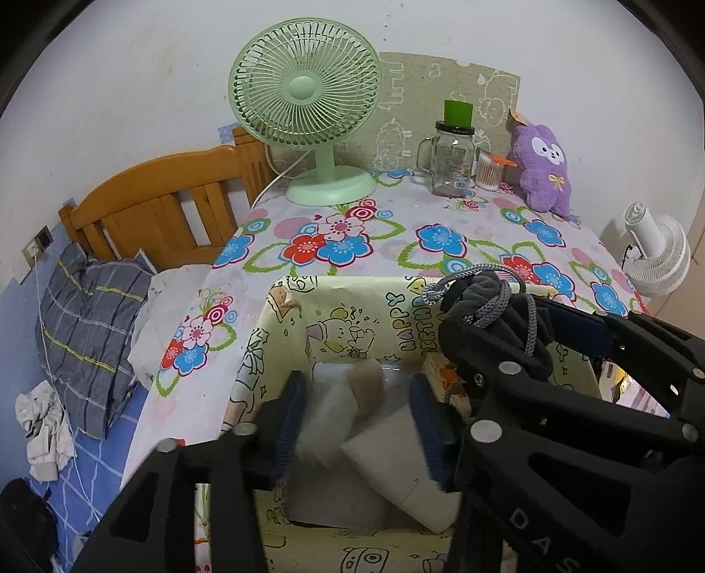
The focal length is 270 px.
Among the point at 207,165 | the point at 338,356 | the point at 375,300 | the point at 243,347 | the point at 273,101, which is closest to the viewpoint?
the point at 375,300

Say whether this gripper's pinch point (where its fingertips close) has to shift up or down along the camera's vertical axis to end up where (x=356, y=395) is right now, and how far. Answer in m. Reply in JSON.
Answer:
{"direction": "down", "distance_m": 0.028}

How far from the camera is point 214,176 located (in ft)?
1.733

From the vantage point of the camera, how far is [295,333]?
0.176 meters

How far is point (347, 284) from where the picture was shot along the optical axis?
0.160 meters

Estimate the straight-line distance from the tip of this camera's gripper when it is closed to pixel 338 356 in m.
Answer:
0.080

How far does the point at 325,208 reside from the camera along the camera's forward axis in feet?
1.420

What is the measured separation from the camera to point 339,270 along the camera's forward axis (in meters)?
0.321

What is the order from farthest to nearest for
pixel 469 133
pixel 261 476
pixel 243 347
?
pixel 469 133 → pixel 243 347 → pixel 261 476

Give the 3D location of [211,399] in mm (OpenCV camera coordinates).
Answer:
(-129, 82, 210)

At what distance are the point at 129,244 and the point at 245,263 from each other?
2.342ft

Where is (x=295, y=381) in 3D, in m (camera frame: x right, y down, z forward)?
(-0.024, 0.030, 0.106)

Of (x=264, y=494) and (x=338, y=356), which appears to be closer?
(x=264, y=494)

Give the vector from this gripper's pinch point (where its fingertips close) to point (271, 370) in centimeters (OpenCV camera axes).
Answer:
(-4.6, 0.0, 1.1)

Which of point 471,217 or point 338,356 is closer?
point 338,356

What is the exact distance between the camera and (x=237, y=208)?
2.048ft

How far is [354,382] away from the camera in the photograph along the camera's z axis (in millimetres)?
187

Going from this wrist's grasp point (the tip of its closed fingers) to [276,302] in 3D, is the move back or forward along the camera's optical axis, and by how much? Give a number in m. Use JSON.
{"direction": "forward", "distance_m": 0.024}

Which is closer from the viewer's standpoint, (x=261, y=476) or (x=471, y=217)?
(x=261, y=476)

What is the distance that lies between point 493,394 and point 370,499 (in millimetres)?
136

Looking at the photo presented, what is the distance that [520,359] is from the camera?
73 millimetres

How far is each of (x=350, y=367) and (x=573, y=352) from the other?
0.545 feet

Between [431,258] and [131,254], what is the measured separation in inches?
37.72

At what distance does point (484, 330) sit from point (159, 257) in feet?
3.047

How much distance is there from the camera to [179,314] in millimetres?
376

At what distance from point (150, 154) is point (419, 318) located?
2.554 feet

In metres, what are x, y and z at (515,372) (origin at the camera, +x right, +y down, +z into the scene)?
(0.046, 0.018, 0.067)
